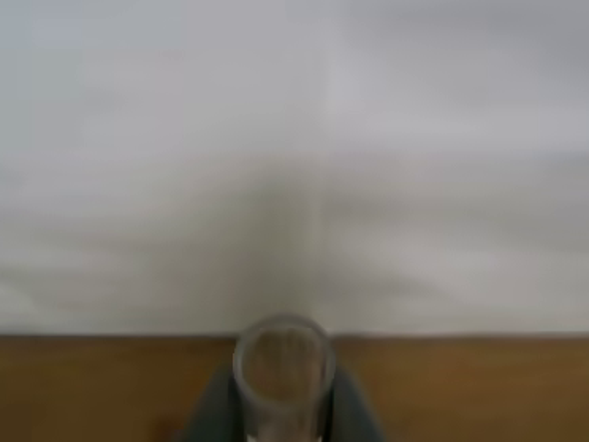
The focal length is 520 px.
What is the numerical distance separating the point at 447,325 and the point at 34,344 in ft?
1.267

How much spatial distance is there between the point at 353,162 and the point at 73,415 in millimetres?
313

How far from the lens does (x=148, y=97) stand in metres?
0.305

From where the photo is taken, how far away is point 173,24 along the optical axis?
272 millimetres

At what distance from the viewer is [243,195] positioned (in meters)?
0.366

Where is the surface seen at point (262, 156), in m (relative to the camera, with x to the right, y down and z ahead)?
(-0.021, -0.042, 0.338)

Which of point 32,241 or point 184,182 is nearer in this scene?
point 184,182

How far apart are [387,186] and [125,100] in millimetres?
179

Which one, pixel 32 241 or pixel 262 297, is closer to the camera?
pixel 32 241

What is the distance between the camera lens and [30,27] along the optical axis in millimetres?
272

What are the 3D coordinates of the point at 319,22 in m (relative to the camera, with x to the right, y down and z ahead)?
(0.013, -0.103, 0.272)

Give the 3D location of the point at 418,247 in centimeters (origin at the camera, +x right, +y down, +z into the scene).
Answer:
(9.8, 2.2, 41.1)

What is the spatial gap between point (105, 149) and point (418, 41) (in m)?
0.203

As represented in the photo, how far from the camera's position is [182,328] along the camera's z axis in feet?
1.581

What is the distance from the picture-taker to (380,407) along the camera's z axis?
0.434 m

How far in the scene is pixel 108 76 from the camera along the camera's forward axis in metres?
0.295

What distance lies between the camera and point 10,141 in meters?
0.328

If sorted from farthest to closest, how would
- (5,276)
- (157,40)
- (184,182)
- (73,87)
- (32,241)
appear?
(5,276)
(32,241)
(184,182)
(73,87)
(157,40)

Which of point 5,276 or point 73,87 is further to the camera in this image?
point 5,276

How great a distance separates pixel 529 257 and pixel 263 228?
21.7cm

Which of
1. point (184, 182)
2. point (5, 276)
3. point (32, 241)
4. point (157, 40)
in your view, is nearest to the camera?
point (157, 40)

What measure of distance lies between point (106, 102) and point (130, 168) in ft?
0.172

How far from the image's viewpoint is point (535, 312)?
48.5 cm
